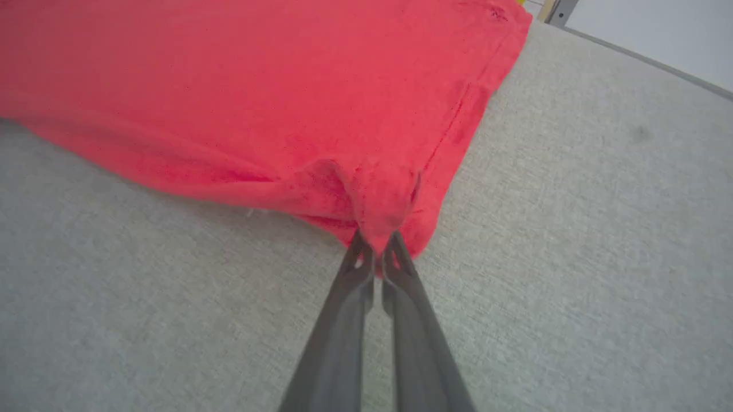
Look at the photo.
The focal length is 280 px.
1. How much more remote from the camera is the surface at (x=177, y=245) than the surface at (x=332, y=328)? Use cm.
8
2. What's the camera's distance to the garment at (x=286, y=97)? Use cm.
18
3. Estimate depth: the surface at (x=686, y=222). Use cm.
16
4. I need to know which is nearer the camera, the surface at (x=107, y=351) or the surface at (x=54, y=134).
surface at (x=107, y=351)
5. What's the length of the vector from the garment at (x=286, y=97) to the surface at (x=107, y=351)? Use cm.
16
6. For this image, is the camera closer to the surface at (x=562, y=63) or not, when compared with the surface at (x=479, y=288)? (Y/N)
N
